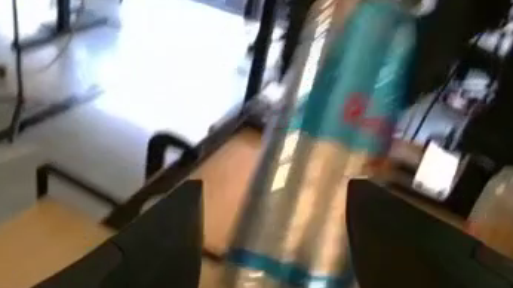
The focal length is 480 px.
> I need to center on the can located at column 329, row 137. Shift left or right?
right
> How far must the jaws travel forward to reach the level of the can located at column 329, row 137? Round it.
3 in
